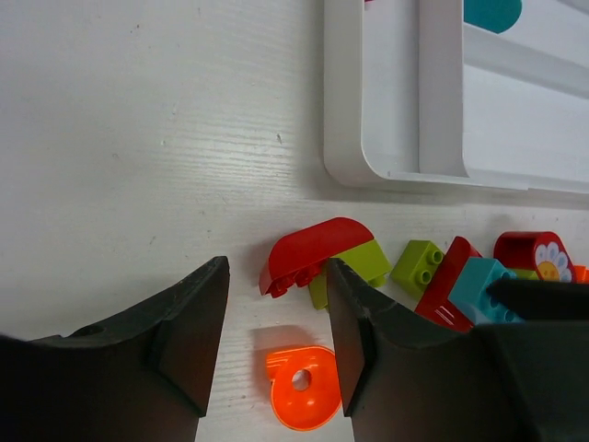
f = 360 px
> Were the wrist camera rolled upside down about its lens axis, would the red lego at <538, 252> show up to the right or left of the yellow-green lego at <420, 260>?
Left.
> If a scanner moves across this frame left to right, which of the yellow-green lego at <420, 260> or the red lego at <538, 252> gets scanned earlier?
The yellow-green lego.
